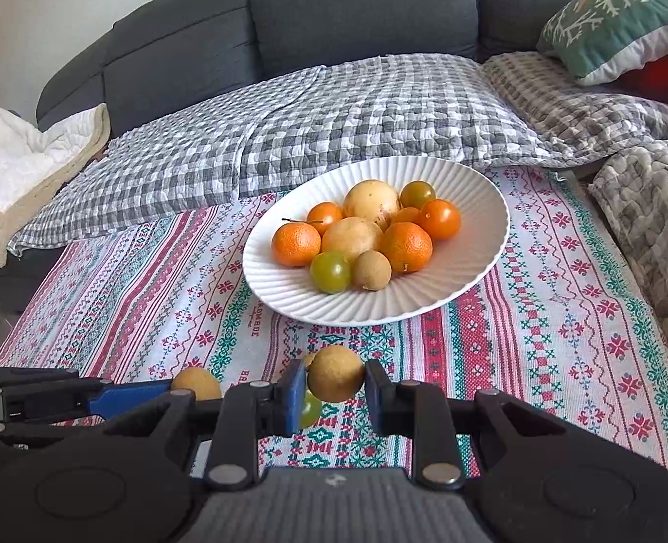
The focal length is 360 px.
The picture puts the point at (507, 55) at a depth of sixty-one centimetres.
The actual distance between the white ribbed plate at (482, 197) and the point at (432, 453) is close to twenty-five centimetres.
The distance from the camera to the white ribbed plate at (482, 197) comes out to twenty-seven centimetres.
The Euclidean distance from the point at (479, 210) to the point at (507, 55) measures sixty centimetres.
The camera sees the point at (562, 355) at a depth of nineteen centimetres.
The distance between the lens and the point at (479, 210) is twenty-seven centimetres.
